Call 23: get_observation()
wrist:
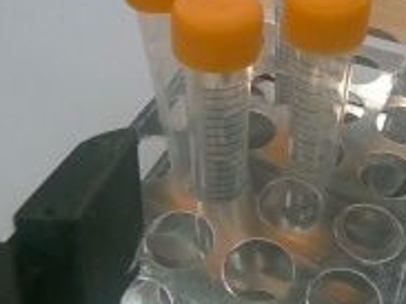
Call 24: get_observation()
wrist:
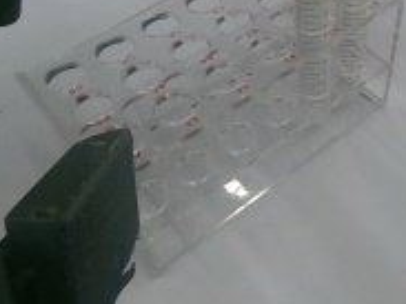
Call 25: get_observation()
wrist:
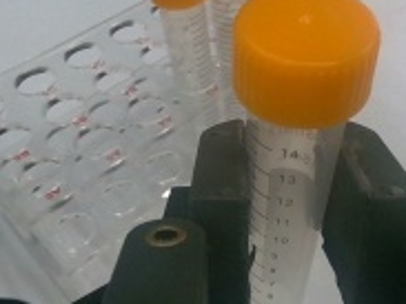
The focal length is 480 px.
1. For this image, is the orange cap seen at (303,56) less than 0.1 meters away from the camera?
Yes.
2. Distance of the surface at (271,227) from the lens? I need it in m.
0.083 meters.
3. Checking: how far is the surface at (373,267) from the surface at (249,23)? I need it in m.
0.043 meters.
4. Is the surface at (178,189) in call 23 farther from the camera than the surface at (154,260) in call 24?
No.
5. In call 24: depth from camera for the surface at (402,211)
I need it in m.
0.215 meters.
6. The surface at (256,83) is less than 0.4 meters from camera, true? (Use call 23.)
Yes.
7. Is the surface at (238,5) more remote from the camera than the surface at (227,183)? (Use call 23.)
No.
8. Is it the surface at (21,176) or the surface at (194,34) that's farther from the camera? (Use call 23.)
The surface at (21,176).
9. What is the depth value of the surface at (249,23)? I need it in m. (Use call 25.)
0.060 meters.
